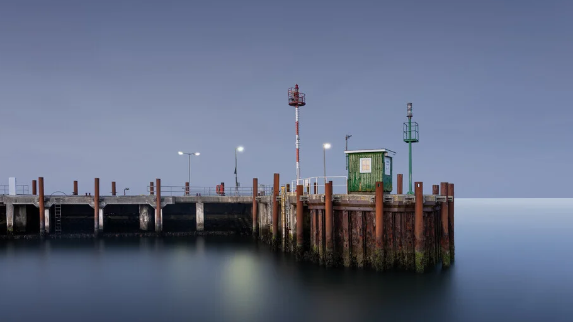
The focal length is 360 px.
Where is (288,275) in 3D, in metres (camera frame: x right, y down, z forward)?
(0.11, 7.90, 24.33)

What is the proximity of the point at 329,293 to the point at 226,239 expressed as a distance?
22.0 meters

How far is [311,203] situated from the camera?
79.5 ft

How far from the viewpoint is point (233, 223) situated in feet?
150

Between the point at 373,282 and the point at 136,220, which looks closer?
the point at 373,282

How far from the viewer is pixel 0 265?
2754 cm

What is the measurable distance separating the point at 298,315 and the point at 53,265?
2165 centimetres

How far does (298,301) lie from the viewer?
1927cm

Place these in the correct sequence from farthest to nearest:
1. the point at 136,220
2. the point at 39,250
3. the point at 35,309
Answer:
the point at 136,220 > the point at 39,250 > the point at 35,309

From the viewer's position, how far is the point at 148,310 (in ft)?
58.7

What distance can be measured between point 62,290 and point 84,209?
25.8m

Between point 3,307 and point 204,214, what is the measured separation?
27.2 meters

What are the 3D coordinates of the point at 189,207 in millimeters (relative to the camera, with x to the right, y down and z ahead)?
(-13433, 6569, 48849)

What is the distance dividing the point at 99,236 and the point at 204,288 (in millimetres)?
23541

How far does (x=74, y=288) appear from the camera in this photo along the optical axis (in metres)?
21.9

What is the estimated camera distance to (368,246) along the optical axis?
2181 cm

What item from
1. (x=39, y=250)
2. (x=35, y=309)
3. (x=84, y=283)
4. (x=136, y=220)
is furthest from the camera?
(x=136, y=220)

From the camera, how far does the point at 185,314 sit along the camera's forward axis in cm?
1760

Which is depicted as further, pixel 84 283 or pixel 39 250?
pixel 39 250

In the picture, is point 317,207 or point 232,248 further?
point 232,248

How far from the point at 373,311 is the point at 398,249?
193 inches

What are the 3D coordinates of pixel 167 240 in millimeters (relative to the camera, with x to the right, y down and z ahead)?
(-13038, 8788, 38467)

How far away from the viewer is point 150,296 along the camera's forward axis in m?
20.5
